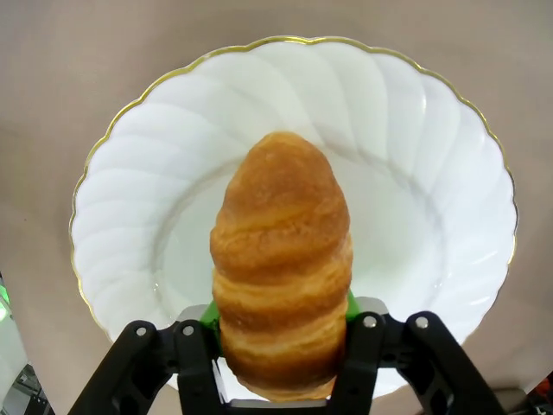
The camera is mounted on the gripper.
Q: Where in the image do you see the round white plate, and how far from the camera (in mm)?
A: (x=138, y=216), 118 mm
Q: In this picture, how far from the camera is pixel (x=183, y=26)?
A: 93 mm
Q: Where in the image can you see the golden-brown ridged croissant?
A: (x=280, y=258)
